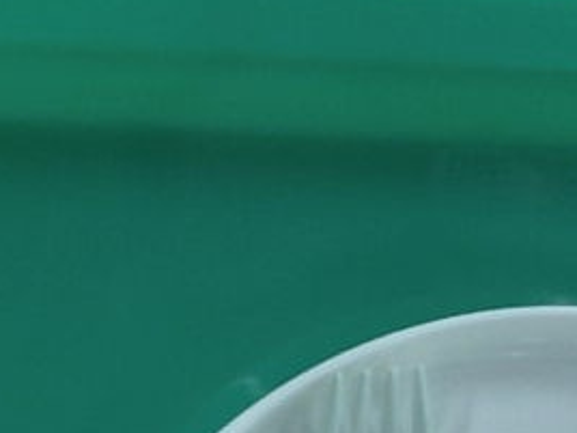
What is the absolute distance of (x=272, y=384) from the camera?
19.2 cm

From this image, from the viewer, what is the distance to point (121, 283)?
0.624ft

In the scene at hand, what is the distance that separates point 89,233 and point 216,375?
0.119ft

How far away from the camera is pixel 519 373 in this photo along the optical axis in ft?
0.62

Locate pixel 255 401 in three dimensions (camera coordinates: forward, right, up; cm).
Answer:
(19.0, -0.6, -3.6)

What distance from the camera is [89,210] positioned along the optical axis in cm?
19.0

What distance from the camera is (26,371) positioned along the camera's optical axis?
0.19 metres

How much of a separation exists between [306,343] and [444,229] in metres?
0.04

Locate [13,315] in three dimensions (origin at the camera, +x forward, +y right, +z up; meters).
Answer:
(0.189, -0.052, -0.019)

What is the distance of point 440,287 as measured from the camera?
19.4 cm

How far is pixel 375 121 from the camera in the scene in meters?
0.19

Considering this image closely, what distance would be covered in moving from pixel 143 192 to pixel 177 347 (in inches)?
1.19

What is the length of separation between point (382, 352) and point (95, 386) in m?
0.06

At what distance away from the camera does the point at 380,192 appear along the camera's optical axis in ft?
0.63

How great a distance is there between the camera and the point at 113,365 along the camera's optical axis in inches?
7.48

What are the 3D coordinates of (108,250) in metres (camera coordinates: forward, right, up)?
(0.190, -0.034, -0.007)

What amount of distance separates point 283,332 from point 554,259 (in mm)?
55
